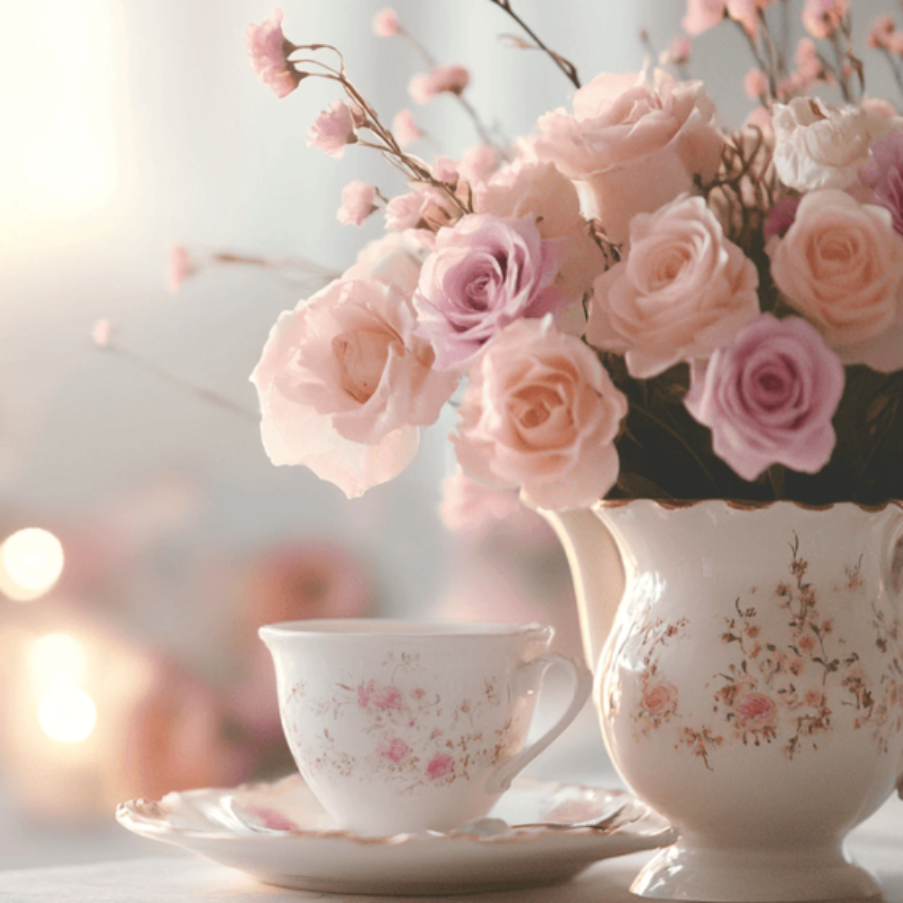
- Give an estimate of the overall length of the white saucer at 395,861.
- Around 15.9 centimetres
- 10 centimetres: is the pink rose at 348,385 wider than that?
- No
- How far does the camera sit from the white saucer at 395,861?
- Around 56.3 centimetres
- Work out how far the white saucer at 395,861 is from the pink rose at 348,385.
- Around 13.4 centimetres
